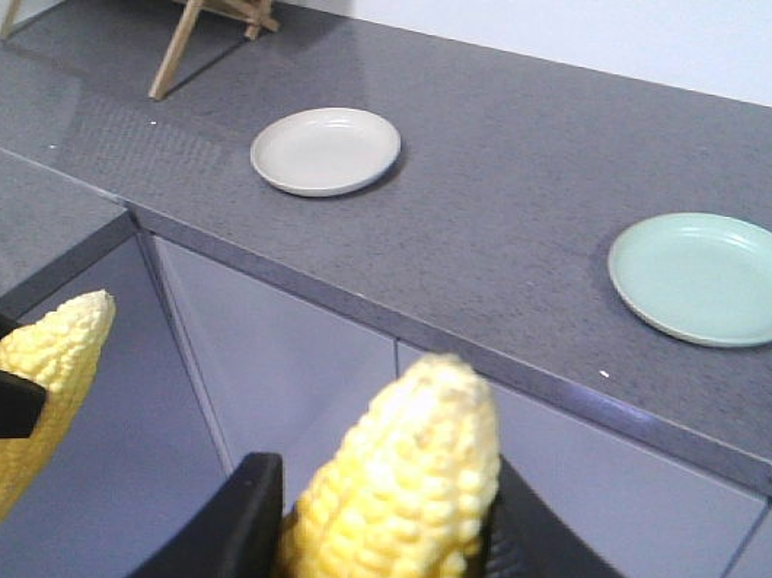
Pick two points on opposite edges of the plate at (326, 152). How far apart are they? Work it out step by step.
Physical size ≈ 19.3 cm
Edges: (251, 152), (398, 152)
Size in the image = 398 − 251 = 147 px
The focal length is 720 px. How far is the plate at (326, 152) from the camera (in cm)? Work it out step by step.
Depth = focal length × physical size ÷ size in the image = 720 × 19.3 ÷ 147 = 94.5 cm
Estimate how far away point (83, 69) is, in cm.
119.6
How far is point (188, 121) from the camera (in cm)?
105.3
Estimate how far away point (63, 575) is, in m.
1.122
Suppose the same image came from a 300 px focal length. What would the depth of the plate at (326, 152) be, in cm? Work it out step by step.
Depth = focal length × physical size ÷ size in the image = 300 × 19.3 ÷ 147 = 39.4 cm
